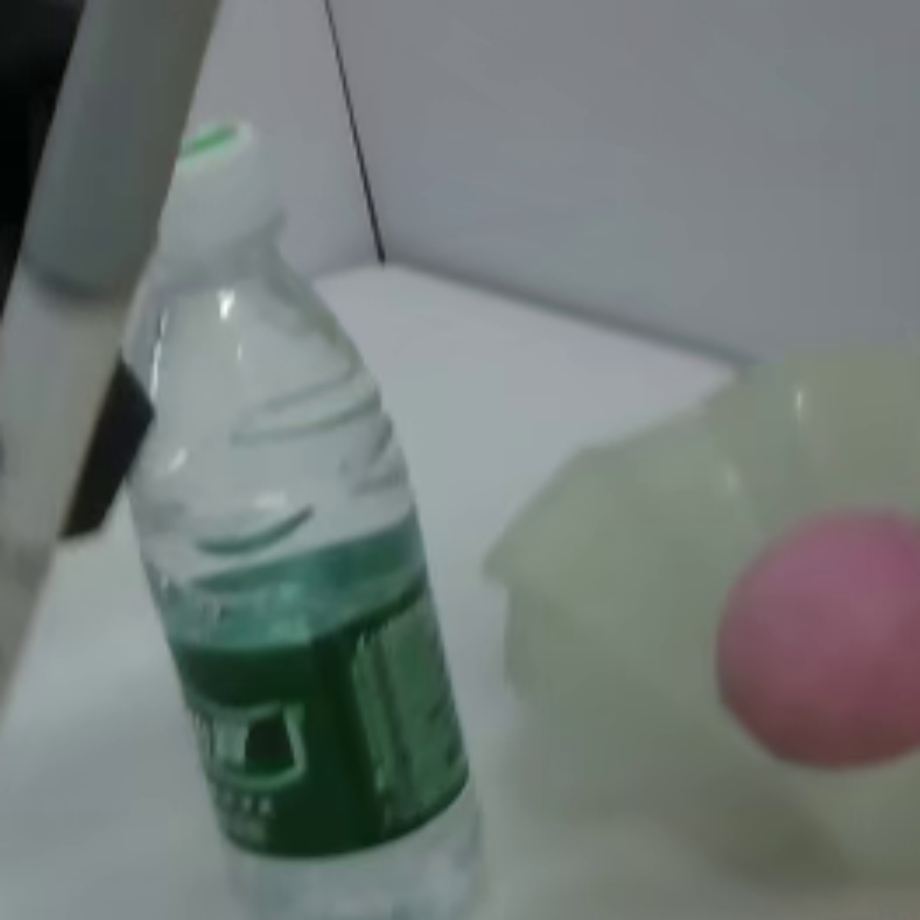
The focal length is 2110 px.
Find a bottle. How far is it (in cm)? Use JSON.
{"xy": [274, 501], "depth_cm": 43.0}
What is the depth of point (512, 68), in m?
0.789
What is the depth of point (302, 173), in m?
0.924
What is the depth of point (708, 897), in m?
0.472
